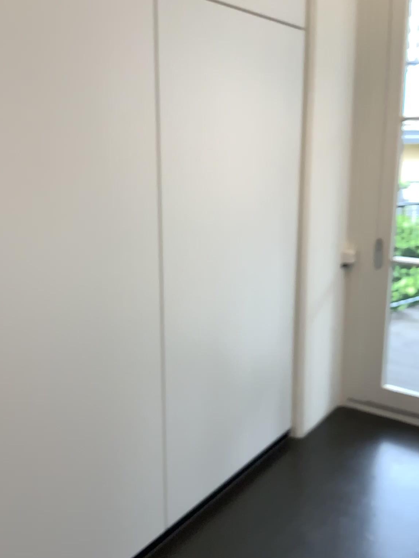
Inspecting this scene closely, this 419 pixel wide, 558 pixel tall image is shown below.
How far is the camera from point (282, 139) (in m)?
2.85

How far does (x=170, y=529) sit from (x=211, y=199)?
4.57 ft

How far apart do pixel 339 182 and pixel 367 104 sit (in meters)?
0.45

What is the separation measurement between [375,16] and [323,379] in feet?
6.71

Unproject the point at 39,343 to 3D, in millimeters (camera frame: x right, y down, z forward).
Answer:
(-512, 196, 1759)

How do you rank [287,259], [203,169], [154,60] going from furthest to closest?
[287,259] → [203,169] → [154,60]

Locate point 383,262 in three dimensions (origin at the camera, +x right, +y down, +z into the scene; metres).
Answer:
(1.00, -0.10, 3.44)

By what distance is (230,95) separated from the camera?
244 cm

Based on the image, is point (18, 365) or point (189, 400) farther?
point (189, 400)

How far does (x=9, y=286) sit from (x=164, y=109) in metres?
0.88

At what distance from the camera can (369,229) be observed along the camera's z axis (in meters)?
3.43

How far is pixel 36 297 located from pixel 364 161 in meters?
2.27

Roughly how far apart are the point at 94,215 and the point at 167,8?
792 mm

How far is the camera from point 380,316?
352 centimetres

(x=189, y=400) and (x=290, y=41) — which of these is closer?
(x=189, y=400)

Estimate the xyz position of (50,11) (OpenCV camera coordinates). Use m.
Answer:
(-0.44, -0.75, 1.63)

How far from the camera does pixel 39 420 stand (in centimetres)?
180

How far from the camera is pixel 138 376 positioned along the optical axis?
2.18 m

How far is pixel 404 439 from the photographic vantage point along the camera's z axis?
334 centimetres

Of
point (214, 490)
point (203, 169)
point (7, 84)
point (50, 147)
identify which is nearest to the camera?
point (7, 84)

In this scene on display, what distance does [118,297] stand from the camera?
2.03 metres

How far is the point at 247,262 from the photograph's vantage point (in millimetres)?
2719

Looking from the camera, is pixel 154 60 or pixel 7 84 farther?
pixel 154 60
